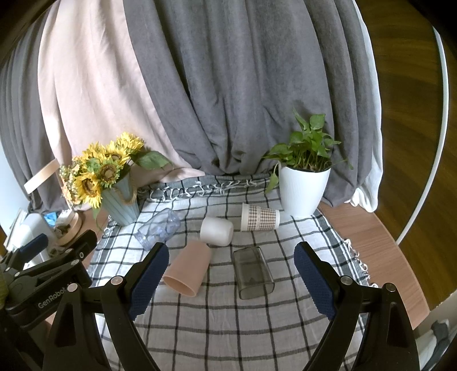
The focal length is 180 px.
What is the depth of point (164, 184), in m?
0.611
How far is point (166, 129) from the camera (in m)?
0.565
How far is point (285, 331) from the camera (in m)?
0.233
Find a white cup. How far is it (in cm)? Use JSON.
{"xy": [216, 230], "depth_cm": 39.0}
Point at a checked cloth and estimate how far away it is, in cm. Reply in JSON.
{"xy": [228, 328], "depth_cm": 25.3}
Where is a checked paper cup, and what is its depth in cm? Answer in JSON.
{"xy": [259, 220], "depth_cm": 41.6}
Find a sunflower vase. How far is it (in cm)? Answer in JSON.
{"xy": [119, 205], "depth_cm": 45.4}
